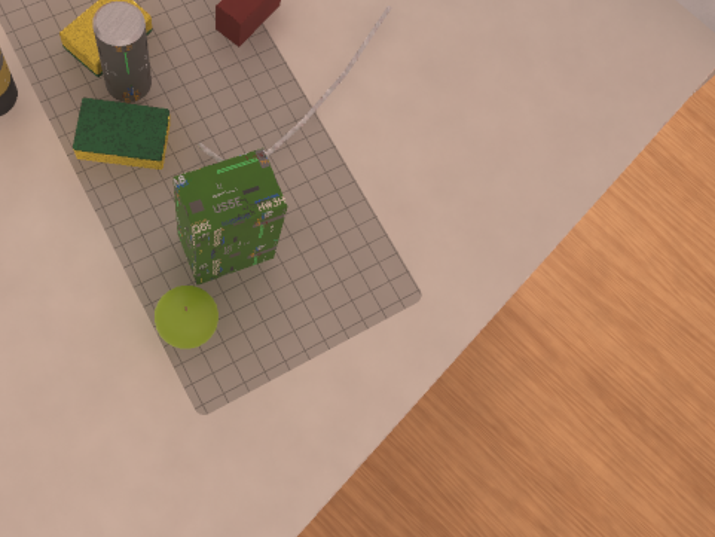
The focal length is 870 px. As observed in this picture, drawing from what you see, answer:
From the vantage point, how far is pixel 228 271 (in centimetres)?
94.5

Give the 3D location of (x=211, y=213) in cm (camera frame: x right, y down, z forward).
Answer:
(-13.5, -5.1, 79.7)

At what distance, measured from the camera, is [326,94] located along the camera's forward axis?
1.033 meters

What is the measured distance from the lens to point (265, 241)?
89.4 cm

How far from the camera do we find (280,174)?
1001 millimetres

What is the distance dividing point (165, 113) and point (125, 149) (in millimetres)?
62

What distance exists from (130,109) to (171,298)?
23.1 centimetres

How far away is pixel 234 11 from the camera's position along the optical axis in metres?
0.991

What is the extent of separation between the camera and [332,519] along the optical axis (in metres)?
1.793

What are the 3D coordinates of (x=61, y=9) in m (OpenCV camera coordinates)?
(-0.353, -0.308, 1.013)

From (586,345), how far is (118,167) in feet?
4.323

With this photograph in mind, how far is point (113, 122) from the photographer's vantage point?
0.952 m

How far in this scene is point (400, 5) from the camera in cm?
109.3

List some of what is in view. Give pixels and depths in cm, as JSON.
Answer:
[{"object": "can", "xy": [122, 51], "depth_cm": 88.2}, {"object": "sponge", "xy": [122, 133], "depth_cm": 95.0}, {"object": "box", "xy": [229, 214], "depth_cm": 80.0}]
